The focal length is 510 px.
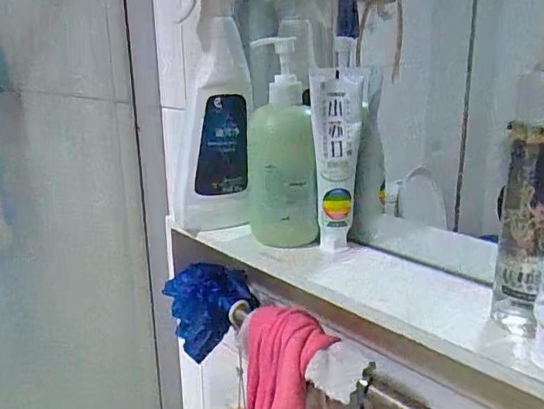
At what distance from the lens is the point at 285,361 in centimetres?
45.1

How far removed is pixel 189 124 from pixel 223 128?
1.79 inches

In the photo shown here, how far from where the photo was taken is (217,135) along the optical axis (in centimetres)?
52.7

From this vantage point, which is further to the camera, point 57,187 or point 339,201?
point 57,187

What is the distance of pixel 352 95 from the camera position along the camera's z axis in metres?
0.460

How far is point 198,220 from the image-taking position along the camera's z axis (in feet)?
1.775

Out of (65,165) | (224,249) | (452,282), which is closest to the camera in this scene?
(452,282)

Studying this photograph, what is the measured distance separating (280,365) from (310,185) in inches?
6.39

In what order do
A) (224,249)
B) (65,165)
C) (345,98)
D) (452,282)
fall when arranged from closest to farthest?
(452,282) < (345,98) < (224,249) < (65,165)

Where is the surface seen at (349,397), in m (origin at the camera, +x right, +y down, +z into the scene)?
(0.061, 0.153, 0.409)

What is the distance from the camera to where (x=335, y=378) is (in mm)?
421

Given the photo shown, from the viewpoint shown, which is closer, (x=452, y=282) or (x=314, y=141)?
(x=452, y=282)

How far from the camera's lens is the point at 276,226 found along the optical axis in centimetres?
48.6

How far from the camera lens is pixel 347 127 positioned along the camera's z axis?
458mm

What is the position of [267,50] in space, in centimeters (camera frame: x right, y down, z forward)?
(-0.5, -14.2, 47.5)

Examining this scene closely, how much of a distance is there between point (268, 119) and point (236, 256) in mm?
135

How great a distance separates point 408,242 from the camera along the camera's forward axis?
526mm

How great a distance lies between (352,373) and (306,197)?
0.515 ft

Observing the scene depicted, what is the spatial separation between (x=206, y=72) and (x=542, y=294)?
0.356 m

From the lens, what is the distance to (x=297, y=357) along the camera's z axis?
447 mm

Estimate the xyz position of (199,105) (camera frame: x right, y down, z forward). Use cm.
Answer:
(-7.5, -10.3, 53.4)

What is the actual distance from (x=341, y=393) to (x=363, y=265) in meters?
0.106
